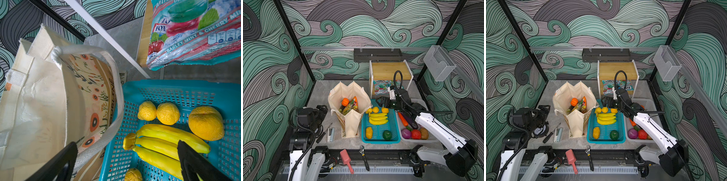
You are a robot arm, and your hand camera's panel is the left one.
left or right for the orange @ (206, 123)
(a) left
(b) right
b
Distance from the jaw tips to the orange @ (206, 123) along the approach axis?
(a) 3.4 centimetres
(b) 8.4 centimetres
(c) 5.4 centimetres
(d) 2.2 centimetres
b
